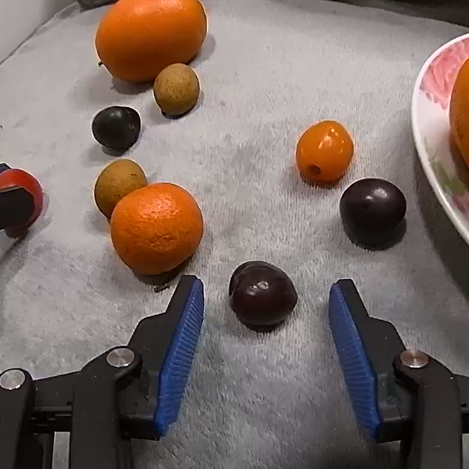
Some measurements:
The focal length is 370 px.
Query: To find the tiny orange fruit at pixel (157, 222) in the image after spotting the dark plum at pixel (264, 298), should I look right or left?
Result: left
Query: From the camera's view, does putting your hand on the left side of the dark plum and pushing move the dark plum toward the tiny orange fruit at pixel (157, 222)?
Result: no
